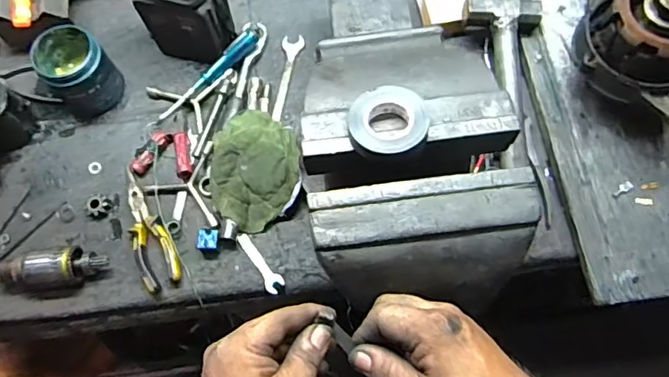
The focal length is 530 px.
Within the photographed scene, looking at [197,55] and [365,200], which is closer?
[365,200]

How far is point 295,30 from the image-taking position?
856mm

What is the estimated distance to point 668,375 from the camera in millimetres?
1658

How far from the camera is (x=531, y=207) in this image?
17.54 inches

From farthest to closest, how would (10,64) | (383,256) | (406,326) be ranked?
(10,64), (383,256), (406,326)

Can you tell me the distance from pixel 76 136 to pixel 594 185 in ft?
2.454

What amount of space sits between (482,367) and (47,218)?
0.656 metres

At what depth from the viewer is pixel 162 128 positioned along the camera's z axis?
2.553 ft

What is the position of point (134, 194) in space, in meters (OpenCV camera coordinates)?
(-0.284, 0.008, 0.753)

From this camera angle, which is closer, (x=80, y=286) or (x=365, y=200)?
(x=365, y=200)

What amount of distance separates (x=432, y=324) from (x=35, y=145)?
689 mm

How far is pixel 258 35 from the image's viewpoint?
81.2 cm

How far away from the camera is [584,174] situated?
71.7 centimetres

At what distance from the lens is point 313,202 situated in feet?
1.496

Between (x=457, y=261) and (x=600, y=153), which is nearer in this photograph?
(x=457, y=261)

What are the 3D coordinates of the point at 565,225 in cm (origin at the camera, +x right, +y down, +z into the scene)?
(30.8, 5.0, 70.6)

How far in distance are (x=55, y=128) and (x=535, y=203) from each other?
0.697 meters

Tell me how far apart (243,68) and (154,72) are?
0.475ft

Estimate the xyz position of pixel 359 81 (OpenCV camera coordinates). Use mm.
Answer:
(24, -105, 516)

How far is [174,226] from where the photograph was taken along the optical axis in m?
0.736

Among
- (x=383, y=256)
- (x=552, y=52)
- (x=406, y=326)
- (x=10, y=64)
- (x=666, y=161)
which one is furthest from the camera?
(x=10, y=64)

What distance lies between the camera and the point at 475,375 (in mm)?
345

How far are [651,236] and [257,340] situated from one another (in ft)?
1.824
